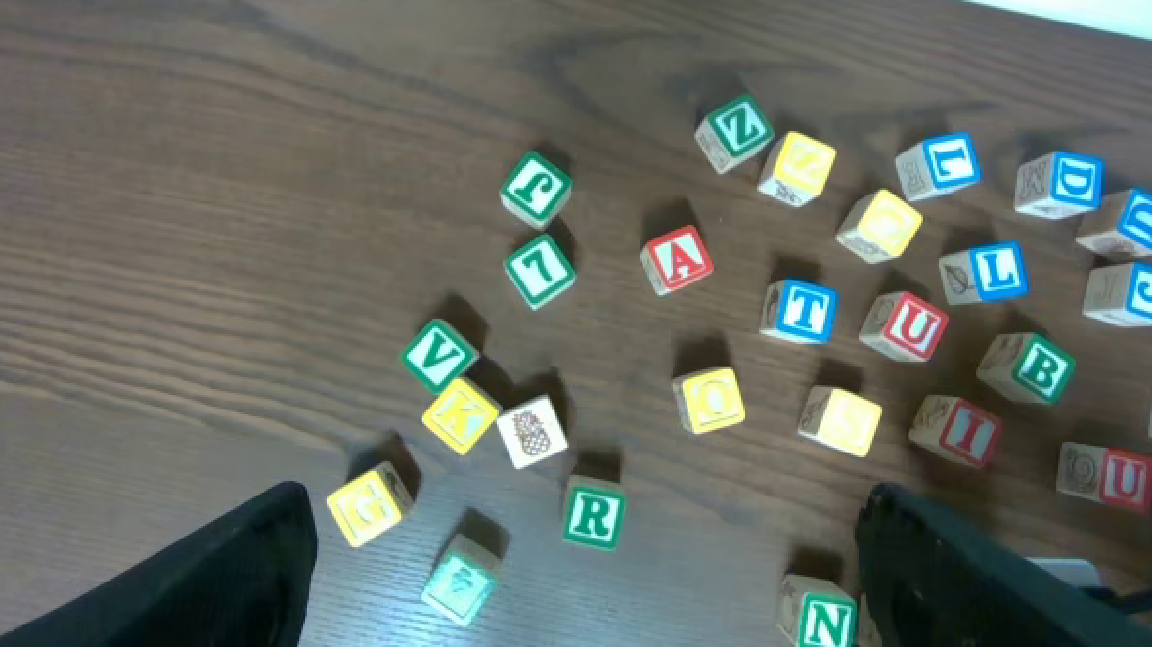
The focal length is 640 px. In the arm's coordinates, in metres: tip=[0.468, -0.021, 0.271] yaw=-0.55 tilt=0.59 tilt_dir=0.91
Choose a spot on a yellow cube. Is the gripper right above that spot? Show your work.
Yellow cube: at (462, 413)
Where the gripper would land: (543, 419)
Gap right in the picture ~ -0.043 m
Gap up in the picture ~ 0.003 m
Picture right, in the arm's axes = (cos(yaw), sin(yaw)) = (cos(-0.55), sin(-0.55)) = (0.853, -0.523)
Picture up, in the arm's axes = (-sin(yaw), cos(yaw)) = (0.523, 0.853)
Move = gap right * picture right + gap up * picture up = -0.043 * (0.853, -0.523) + 0.003 * (0.523, 0.853) = (-0.035, 0.025) m
Target = tip + move = (0.468, -0.021) + (-0.035, 0.025) = (0.433, 0.004) m
Length of the move = sqrt((-0.035)**2 + 0.025**2) = 0.043 m
Lined up (within 0.02 m)? 0.043 >= 0.02, so no
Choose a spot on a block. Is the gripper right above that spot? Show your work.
Block: at (879, 227)
Where the gripper would land: (543, 419)
Gap right in the picture ~ 0.189 m
Gap up in the picture ~ 0.109 m
Picture right, in the arm's axes = (cos(yaw), sin(yaw)) = (cos(-0.55), sin(-0.55)) = (0.853, -0.523)
Picture up, in the arm's axes = (-sin(yaw), cos(yaw)) = (0.523, 0.853)
Move = gap right * picture right + gap up * picture up = 0.189 * (0.853, -0.523) + 0.109 * (0.523, 0.853) = (0.218, -0.006) m
Target = tip + move = (0.468, -0.021) + (0.218, -0.006) = (0.686, -0.027) m
Length of the move = sqrt(0.218**2 + (-0.006)**2) = 0.218 m
Lined up (within 0.02 m)? 0.218 >= 0.02, so no
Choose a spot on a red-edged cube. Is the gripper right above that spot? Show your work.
Red-edged cube: at (679, 266)
Where the gripper would land: (543, 419)
Gap right in the picture ~ 0.074 m
Gap up in the picture ~ 0.084 m
Picture right, in the arm's axes = (cos(yaw), sin(yaw)) = (cos(-0.55), sin(-0.55)) = (0.853, -0.523)
Picture up, in the arm's axes = (-sin(yaw), cos(yaw)) = (0.523, 0.853)
Move = gap right * picture right + gap up * picture up = 0.074 * (0.853, -0.523) + 0.084 * (0.523, 0.853) = (0.107, 0.033) m
Target = tip + move = (0.468, -0.021) + (0.107, 0.033) = (0.575, 0.012) m
Length of the move = sqrt(0.107**2 + 0.033**2) = 0.112 m
Lined up (within 0.02 m)? 0.112 >= 0.02, so no
